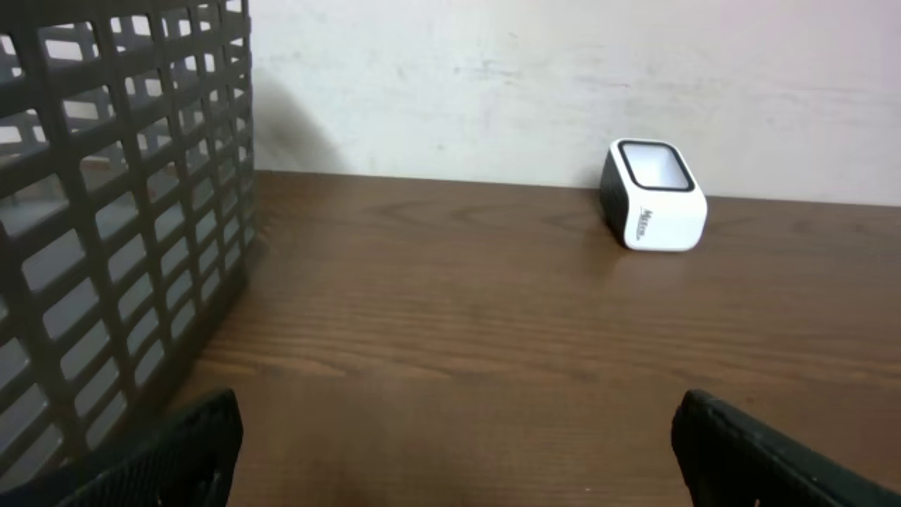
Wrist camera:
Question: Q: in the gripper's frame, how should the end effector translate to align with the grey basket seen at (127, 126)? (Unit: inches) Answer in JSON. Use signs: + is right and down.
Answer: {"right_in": -5.6, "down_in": -1.4}

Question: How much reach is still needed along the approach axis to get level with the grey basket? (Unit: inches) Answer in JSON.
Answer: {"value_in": 5.1}

